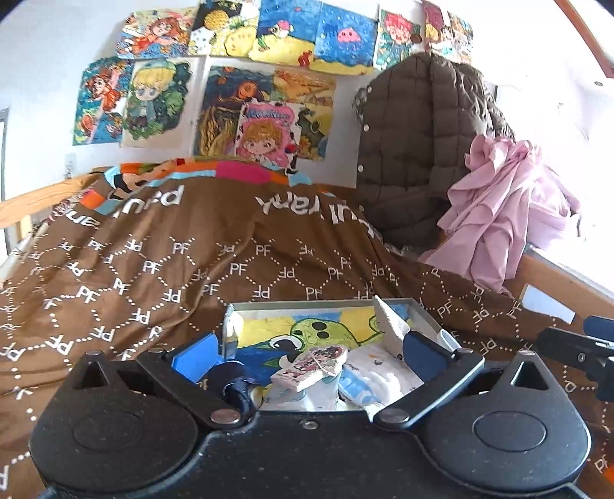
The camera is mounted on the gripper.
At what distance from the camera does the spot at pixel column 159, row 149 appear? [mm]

Estimated at 926 millimetres.

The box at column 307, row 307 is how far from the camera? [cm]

The depth is 51 centimetres.

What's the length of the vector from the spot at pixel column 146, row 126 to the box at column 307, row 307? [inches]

roughly 37 inches

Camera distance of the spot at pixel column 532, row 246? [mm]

About 499 millimetres.

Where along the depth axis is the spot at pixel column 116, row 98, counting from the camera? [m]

0.79 metres.

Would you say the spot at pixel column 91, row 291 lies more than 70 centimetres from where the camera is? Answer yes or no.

No

